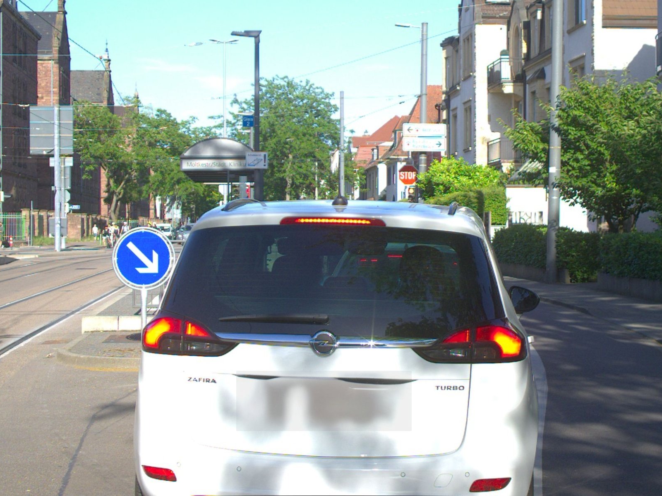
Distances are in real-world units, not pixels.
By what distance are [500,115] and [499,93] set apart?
1.03 m

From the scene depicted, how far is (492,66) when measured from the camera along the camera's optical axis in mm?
66841

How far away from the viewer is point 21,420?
11.1 meters

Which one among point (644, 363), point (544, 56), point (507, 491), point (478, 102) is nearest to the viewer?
point (507, 491)

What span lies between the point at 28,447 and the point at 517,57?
55.9m

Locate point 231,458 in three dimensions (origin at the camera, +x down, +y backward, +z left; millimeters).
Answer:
(869, -5883, 415)

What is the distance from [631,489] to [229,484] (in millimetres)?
3565

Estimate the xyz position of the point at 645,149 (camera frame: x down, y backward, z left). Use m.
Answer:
(-2.09, -30.31, -6.72)

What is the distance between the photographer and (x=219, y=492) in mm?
5833

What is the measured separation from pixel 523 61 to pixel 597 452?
5792 centimetres

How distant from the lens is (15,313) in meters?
23.9

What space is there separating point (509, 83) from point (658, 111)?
35.9 meters

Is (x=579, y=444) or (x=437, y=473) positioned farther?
(x=579, y=444)

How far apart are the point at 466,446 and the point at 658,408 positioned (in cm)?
683

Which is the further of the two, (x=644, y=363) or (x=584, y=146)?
(x=584, y=146)

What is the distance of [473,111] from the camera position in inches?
2816

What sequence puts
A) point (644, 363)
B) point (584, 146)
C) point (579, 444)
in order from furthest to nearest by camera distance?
1. point (584, 146)
2. point (644, 363)
3. point (579, 444)

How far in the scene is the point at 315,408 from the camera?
592 centimetres

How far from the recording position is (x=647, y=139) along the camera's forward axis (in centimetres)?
3027

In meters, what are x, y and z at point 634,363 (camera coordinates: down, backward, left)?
(1.31, -16.22, -3.47)

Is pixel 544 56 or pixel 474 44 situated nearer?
pixel 544 56

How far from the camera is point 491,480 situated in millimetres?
5762

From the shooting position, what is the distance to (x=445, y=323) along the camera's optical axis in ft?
19.3
